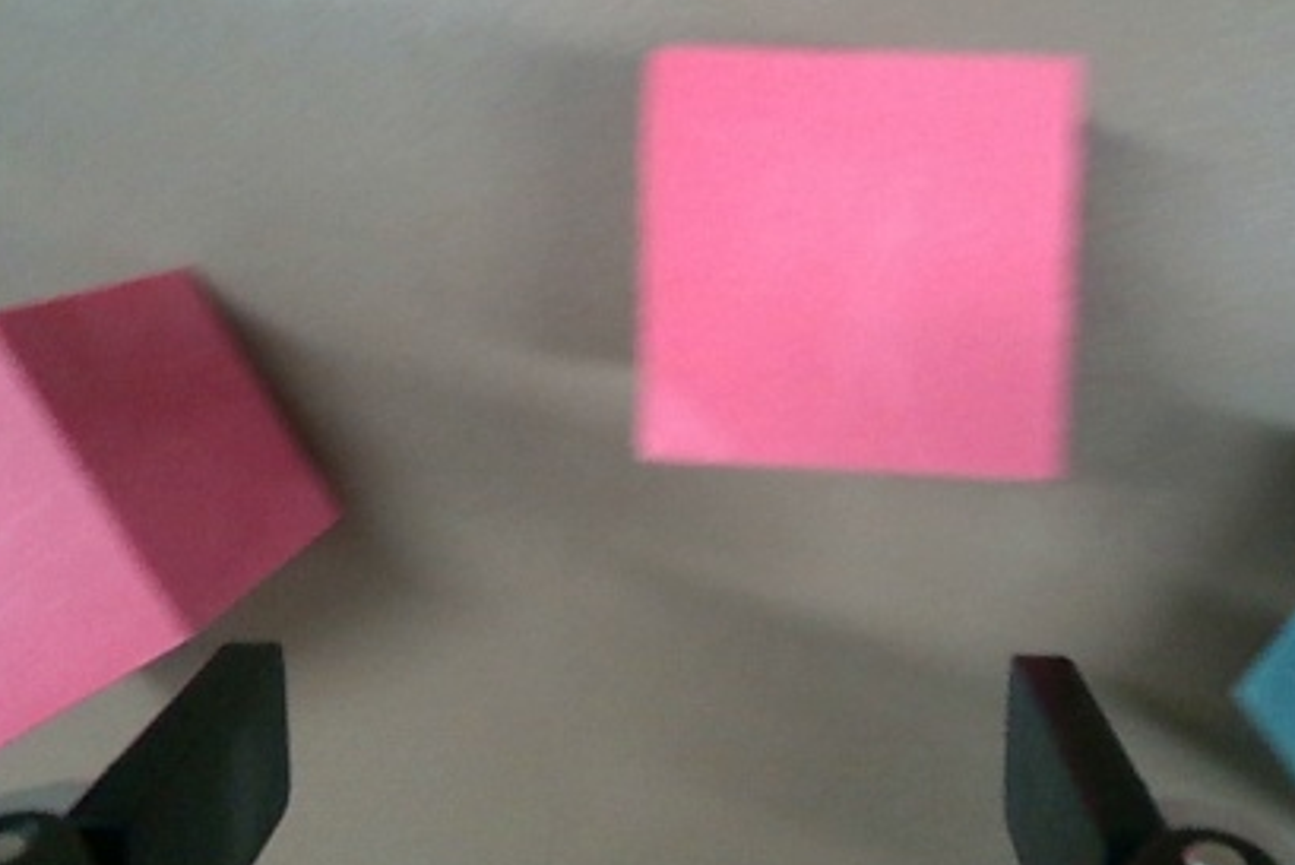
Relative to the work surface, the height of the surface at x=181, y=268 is 0.0 centimeters.
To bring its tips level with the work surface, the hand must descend 7.6 centimeters.
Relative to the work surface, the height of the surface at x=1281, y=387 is 0.0 centimeters.
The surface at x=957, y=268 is 6.5 centimeters above the work surface.
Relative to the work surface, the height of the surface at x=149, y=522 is 5.3 centimeters.
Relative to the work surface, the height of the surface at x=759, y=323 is 6.5 centimeters.
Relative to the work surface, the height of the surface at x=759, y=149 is 6.4 centimeters.
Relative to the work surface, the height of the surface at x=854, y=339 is 6.5 centimeters.
